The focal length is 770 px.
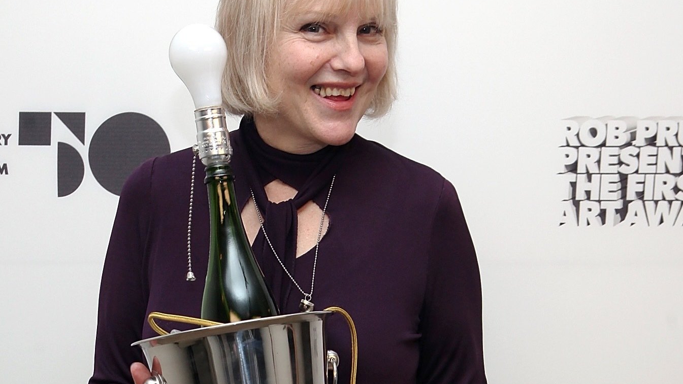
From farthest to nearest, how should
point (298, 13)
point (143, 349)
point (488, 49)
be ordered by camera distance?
point (488, 49) → point (298, 13) → point (143, 349)

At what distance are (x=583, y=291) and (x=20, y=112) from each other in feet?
3.71

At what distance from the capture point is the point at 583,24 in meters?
1.43

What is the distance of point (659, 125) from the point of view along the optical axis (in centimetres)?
146

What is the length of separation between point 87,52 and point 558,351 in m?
1.07

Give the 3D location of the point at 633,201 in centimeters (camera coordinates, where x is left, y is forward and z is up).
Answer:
(-56, 148, -2)

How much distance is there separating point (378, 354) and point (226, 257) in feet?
0.78

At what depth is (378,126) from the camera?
4.83 feet

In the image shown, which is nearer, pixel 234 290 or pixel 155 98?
pixel 234 290

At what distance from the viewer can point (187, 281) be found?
918mm

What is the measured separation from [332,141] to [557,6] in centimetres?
72

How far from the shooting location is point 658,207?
4.85 ft

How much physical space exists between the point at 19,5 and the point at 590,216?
115 centimetres

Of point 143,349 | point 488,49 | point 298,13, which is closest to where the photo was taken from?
point 143,349

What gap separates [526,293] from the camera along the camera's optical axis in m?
1.49

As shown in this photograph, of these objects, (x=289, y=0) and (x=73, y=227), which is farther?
(x=73, y=227)

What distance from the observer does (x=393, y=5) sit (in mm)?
948

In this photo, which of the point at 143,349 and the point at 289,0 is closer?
the point at 143,349

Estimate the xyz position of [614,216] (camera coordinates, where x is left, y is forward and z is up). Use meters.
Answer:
(-0.53, 1.48, -0.05)

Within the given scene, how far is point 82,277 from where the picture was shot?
148cm

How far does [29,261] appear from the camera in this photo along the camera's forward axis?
147cm

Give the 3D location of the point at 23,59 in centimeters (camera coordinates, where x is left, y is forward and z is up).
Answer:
(60, 143, 25)

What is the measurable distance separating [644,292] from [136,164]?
3.33ft
